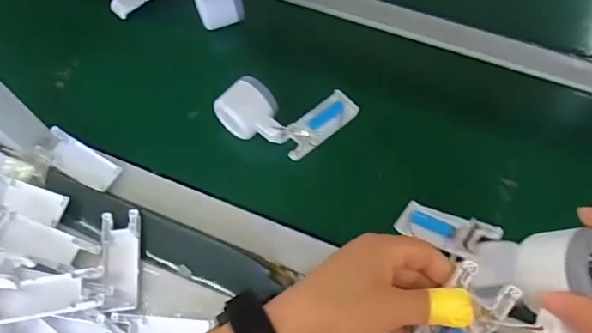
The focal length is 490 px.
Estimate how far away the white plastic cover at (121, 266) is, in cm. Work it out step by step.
Opposite edges: (129, 210), (126, 310)
Real size ≈ 10.6 cm
Apparent size = sqrt((129 - 126)^2 + (310 - 210)^2) = 100 px
Depth = focal length * real size / apparent size = 490 * 10.6 / 100 = 51.9 cm
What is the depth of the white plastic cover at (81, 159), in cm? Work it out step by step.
Opposite edges: (49, 129), (119, 174)
Real size ≈ 9.9 cm
Apparent size = sqrt((119 - 49)^2 + (174 - 129)^2) = 83 px
Depth = focal length * real size / apparent size = 490 * 9.9 / 83 = 58.4 cm
